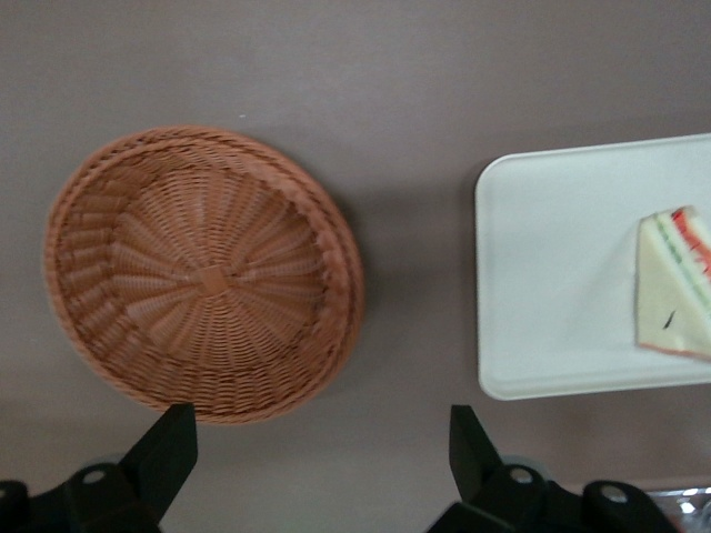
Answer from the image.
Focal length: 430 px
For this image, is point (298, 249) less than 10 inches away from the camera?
No.
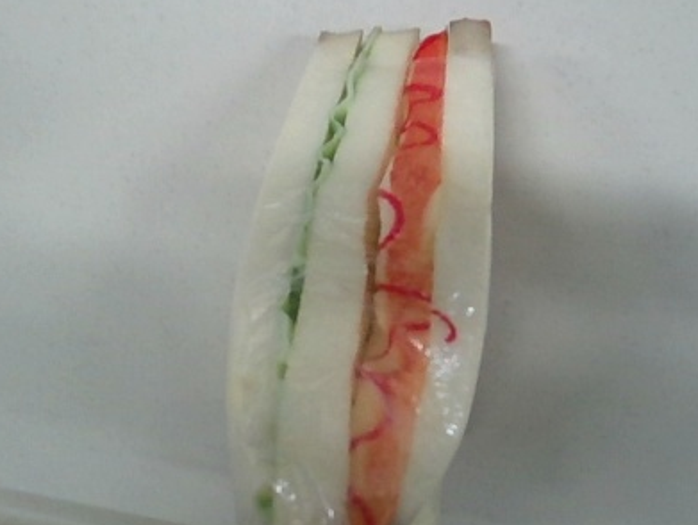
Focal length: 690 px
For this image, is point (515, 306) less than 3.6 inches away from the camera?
No.
